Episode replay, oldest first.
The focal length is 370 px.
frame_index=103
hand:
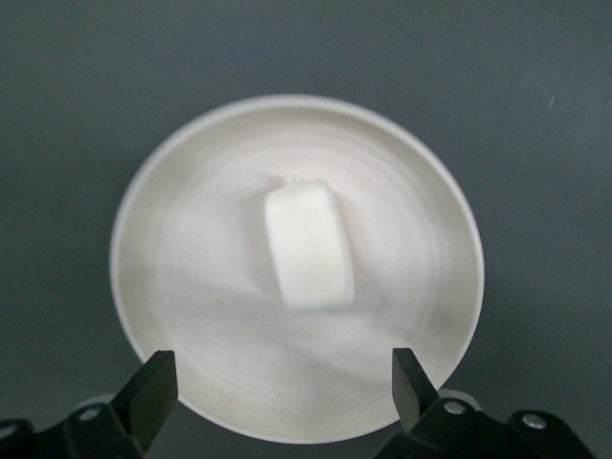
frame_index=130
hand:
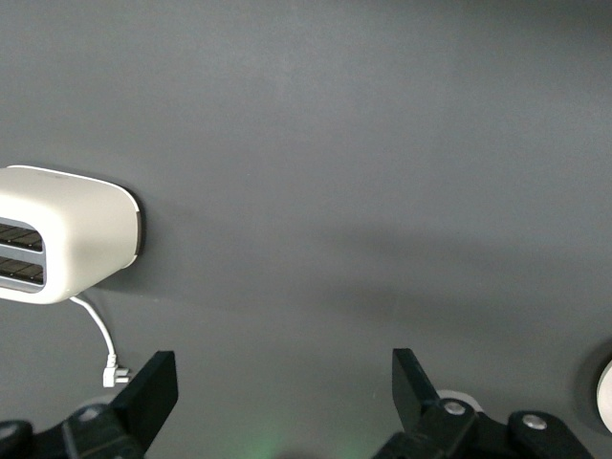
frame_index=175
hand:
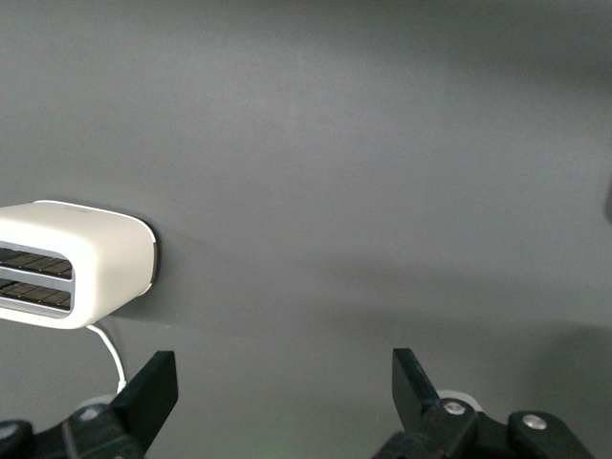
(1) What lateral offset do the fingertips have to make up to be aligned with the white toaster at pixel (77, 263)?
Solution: 27.0 cm left
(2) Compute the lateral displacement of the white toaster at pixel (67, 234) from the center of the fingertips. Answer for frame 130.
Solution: 26.2 cm left
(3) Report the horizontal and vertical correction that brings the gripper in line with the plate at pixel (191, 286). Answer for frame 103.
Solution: 6.1 cm left and 2.5 cm up
